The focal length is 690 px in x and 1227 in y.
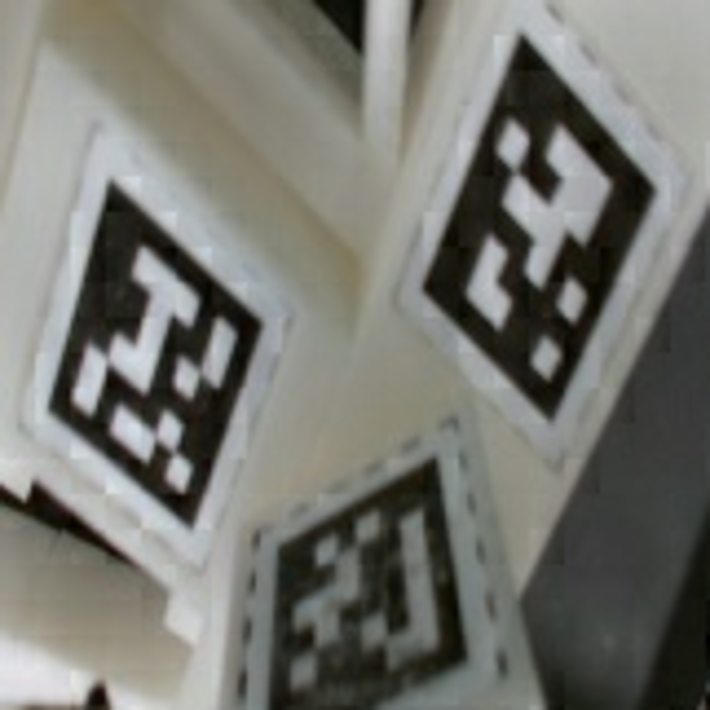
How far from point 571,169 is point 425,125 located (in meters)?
0.017

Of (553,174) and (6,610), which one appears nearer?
(553,174)

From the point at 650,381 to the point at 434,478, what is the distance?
14.2cm

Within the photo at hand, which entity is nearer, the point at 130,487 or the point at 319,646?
the point at 319,646

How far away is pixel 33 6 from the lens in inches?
3.02

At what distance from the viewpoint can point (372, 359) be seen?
8.7 centimetres

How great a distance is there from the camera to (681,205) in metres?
0.082

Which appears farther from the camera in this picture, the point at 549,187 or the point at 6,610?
the point at 6,610

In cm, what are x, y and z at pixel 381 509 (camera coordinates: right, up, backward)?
(0.3, -1.0, -7.8)

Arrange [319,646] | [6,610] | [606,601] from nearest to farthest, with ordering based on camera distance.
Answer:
[319,646] → [6,610] → [606,601]

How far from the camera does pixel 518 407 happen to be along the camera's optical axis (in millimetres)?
88

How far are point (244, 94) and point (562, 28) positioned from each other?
0.038m

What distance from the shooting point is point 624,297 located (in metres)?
0.085

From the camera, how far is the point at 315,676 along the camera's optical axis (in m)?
0.068

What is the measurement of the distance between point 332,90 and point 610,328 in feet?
0.125

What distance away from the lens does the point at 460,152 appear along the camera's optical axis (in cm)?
8.1

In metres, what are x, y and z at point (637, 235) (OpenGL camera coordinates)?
(0.034, 0.008, -0.083)

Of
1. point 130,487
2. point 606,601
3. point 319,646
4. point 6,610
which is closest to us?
point 319,646

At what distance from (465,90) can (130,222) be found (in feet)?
0.131

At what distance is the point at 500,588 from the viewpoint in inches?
2.57

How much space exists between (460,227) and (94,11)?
45 millimetres

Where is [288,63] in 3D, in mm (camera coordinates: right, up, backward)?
(-8, 20, -86)

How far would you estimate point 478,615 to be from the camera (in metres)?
0.064
